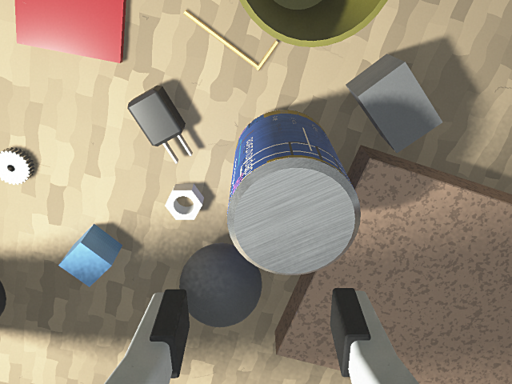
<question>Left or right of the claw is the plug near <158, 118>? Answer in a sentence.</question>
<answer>Relative to the gripper, the plug near <158, 118> is on the left.</answer>
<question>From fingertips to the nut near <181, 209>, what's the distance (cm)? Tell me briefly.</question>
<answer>The nut near <181, 209> sits 22.1 cm from the gripper's fingertips.</answer>
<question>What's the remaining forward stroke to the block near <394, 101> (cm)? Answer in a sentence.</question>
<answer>Counting only the direction the gripper points, the block near <394, 101> is ahead of the jaw tips by 16.6 cm.</answer>
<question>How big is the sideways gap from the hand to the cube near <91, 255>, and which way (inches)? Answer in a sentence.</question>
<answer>The off-center distance of the cube near <91, 255> from the gripper centerline is 5.2 in left.</answer>
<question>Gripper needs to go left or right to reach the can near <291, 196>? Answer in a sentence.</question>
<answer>Relative to the gripper, the can near <291, 196> is on the right.</answer>
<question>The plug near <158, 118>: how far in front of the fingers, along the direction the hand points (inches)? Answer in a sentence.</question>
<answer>Along the tool axis, the plug near <158, 118> sits beyond the tool tip by 7.4 in.</answer>
